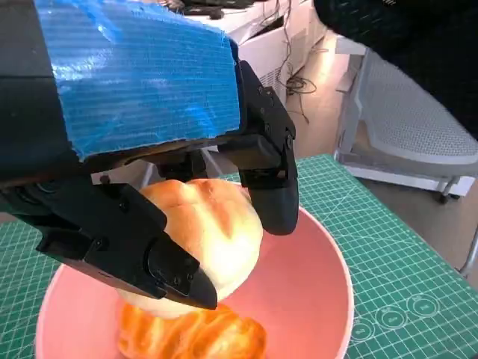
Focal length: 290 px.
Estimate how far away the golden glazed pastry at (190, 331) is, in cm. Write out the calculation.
Physical size ≈ 10.1 cm
Endpoints: (119, 331), (264, 331)
Size in pixels = 264 − 119 = 145 px
Depth = focal length × physical size ÷ size in pixels = 290 × 10.1 ÷ 145 = 20.2 cm
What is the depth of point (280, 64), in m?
1.759
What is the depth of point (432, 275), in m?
0.286
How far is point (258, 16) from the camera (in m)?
1.480
